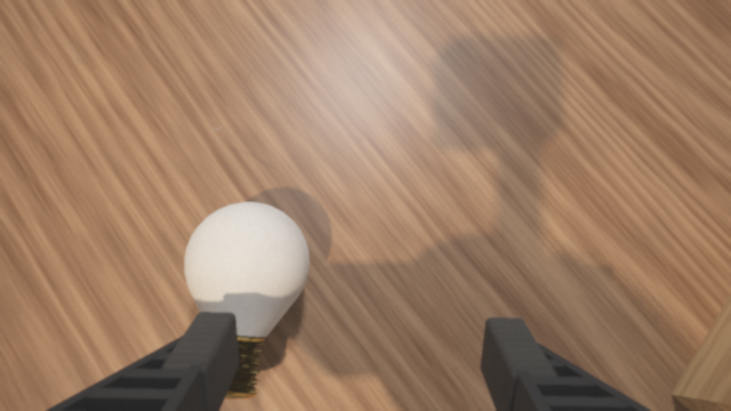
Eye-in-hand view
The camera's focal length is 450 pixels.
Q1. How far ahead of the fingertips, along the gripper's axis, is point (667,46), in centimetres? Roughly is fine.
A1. 12 cm

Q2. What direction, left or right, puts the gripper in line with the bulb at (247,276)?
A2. left

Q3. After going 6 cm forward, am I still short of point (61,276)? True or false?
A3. false

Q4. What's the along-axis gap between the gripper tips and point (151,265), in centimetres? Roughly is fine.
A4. 5 cm

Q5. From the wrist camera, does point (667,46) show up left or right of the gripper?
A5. right

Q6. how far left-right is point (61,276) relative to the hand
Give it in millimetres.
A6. left: 103 mm

